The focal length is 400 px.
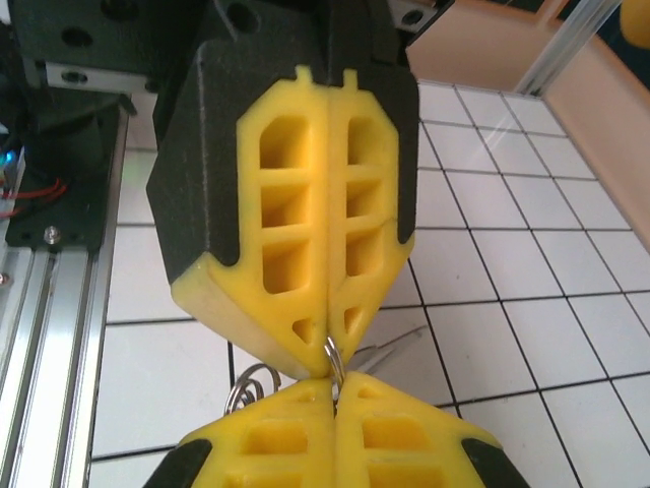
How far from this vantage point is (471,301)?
0.440 meters

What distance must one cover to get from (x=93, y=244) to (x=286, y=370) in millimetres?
325

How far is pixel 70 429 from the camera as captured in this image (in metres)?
0.278

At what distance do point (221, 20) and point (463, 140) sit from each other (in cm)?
59.3

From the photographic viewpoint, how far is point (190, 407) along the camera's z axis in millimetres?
308

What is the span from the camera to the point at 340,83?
3.19 inches

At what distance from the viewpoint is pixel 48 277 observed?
332 millimetres

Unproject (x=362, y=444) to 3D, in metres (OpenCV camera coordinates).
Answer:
(0.006, 0.031, 0.062)

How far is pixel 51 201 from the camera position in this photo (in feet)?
1.182

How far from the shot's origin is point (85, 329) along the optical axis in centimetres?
31.7

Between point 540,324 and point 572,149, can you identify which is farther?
point 572,149

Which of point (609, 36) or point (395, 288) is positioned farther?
point (609, 36)

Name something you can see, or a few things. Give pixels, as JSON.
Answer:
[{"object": "keyring", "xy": [332, 356]}]

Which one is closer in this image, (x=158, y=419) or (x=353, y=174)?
(x=353, y=174)

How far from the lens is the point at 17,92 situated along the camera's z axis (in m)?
0.275

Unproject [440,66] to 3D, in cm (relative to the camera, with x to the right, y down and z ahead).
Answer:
(21.3, -33.4, 73.4)

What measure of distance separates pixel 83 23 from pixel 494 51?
2.657 ft

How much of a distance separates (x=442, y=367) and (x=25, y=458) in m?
0.336
